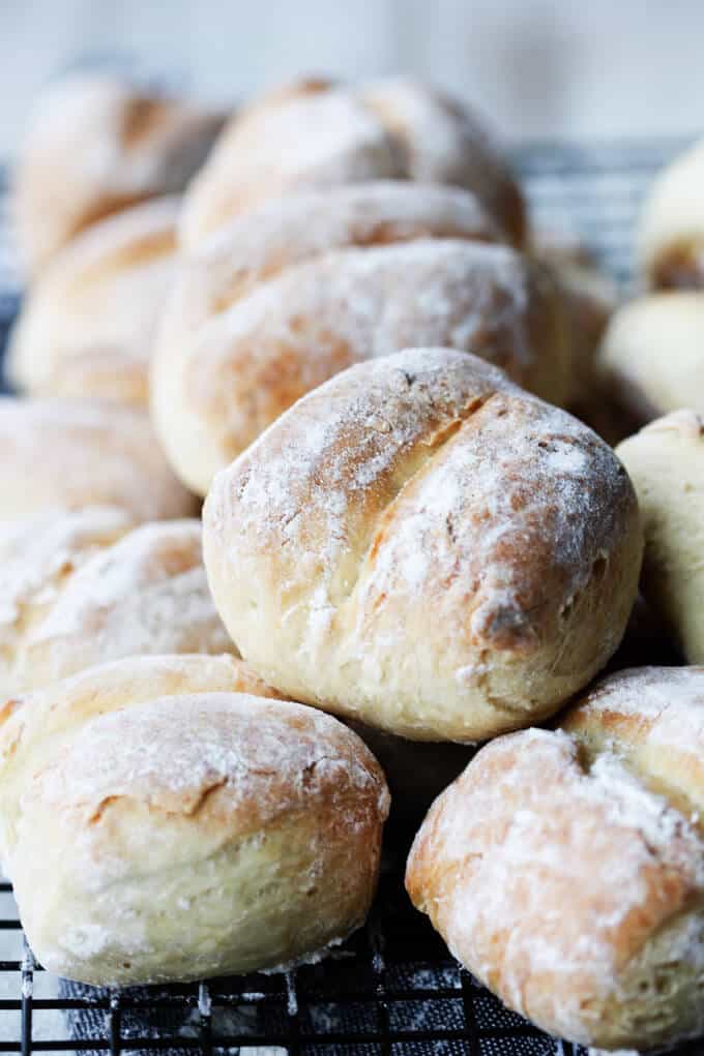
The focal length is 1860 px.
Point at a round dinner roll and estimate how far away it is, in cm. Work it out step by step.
Location: (424, 548)
Opposite edges: (203, 530), (638, 567)
Apparent size = sqrt((638 - 203)^2 + (567 - 530)^2) = 437 px
True size ≈ 8.0 cm
Distance from the camera = focal length * true size / apparent size = 1860 * 8.0 / 437 = 34.1 cm
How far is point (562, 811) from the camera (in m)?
0.315
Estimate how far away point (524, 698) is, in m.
0.334
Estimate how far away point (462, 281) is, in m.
0.427
